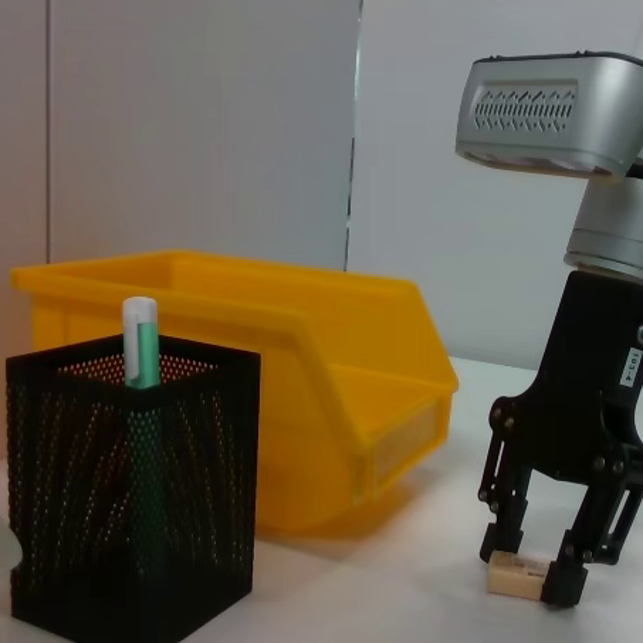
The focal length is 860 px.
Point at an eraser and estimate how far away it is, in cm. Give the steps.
Pixel: (520, 575)
Edges: (487, 570), (544, 583)
Apparent size = √((544 - 487)² + (583 - 570)²) = 58 px
Physical size ≈ 2.7 cm
Depth = focal length · physical size / apparent size = 860 · 2.7 / 58 = 40.0 cm
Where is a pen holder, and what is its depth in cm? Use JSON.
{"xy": [131, 487], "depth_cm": 32.2}
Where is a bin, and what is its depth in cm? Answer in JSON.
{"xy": [330, 372], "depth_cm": 41.8}
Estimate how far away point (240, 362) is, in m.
0.364
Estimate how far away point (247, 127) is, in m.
0.715
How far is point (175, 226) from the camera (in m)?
0.647
